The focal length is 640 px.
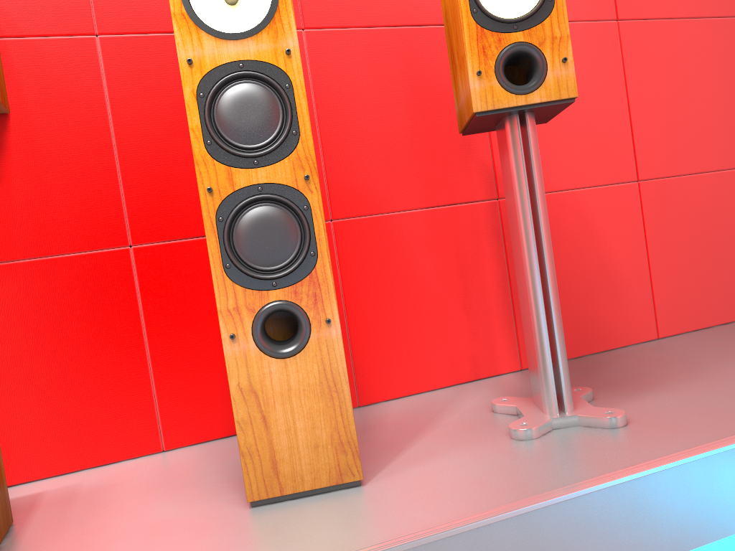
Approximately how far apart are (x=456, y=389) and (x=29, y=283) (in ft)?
3.57

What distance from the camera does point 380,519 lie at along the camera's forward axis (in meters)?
0.97

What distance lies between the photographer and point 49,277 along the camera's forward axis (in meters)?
1.46

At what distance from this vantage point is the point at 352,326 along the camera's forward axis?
1.68 meters

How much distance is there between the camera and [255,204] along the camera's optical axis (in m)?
1.09

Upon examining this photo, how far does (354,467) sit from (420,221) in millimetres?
815

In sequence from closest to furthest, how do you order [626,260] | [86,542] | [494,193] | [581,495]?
[581,495] → [86,542] → [494,193] → [626,260]

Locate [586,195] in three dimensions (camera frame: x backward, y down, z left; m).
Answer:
(-1.92, -0.24, -0.66)

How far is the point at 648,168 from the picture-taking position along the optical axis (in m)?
2.00

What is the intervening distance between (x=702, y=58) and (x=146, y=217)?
1.80m

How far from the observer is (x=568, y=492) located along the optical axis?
964 millimetres

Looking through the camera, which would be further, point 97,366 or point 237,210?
point 97,366

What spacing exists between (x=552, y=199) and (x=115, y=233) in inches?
47.6

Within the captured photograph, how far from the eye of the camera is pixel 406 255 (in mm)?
1734

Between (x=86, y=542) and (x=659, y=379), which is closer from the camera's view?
(x=86, y=542)

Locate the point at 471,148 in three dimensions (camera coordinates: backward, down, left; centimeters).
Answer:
(-180, -36, -29)

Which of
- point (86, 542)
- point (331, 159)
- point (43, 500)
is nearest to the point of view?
point (86, 542)

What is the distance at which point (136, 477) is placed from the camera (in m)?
1.36

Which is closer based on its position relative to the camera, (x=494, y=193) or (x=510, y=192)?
(x=510, y=192)

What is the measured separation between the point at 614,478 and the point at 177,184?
3.76ft

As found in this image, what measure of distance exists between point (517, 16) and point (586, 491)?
86 cm

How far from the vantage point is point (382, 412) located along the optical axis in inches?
63.1

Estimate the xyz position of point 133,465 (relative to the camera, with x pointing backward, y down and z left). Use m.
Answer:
(-1.46, 0.44, 0.54)
